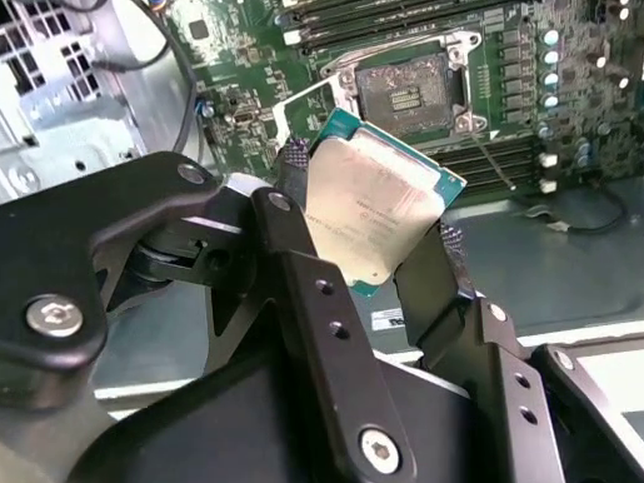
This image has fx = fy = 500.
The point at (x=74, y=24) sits 13.0 inches from the camera.
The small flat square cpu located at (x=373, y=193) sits 5.7 inches from the camera.
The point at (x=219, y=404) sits 2.6 inches from the camera.
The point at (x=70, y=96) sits 12.4 inches from the camera.
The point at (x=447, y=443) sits 3.1 inches from the camera.
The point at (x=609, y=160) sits 13.7 inches from the camera.
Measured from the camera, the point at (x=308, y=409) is 2.6 inches away.
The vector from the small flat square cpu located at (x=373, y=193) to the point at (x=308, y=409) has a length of 3.4 inches.
